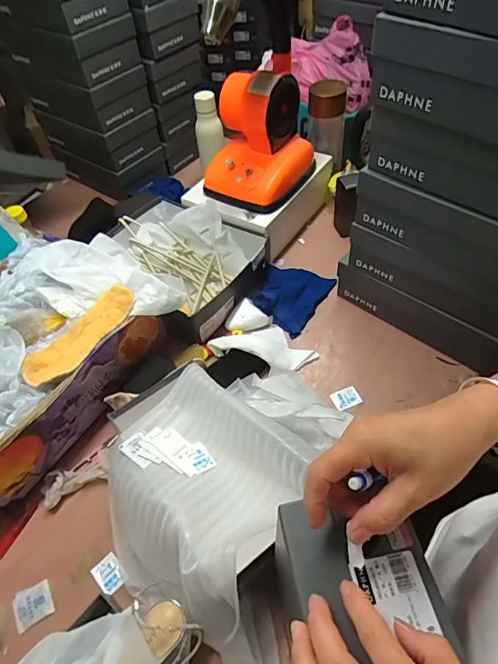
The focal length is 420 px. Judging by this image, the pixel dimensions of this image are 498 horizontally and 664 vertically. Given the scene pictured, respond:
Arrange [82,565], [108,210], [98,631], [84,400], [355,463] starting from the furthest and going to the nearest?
[108,210] → [84,400] → [82,565] → [98,631] → [355,463]

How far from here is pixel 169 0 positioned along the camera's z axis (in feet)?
2.915

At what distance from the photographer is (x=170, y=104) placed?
1037mm

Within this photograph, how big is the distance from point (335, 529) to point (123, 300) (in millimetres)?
502

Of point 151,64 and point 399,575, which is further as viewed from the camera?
point 151,64

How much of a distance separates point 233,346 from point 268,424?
21.9 centimetres

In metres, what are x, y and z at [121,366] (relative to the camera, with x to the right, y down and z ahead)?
(-0.218, 0.060, 0.714)

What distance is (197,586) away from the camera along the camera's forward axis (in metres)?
0.463

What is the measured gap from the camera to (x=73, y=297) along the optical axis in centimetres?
69.3

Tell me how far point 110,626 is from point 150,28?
1.086 m

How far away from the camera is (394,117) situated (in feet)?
1.721

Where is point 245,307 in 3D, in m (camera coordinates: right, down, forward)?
(-0.006, -0.048, 0.815)

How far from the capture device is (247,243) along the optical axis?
0.869 m

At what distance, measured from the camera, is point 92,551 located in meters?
0.602

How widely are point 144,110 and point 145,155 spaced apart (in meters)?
0.106

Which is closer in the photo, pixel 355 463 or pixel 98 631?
pixel 355 463

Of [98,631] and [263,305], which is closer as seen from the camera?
[98,631]

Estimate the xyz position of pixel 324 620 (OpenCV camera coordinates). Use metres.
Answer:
(0.047, 0.181, 0.261)

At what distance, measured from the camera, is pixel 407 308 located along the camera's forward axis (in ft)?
2.413

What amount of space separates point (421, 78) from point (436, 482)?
43.6cm

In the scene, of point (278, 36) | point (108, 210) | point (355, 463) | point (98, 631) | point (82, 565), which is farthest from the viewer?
point (108, 210)

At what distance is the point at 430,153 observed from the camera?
533 millimetres

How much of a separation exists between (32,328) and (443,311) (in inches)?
26.12
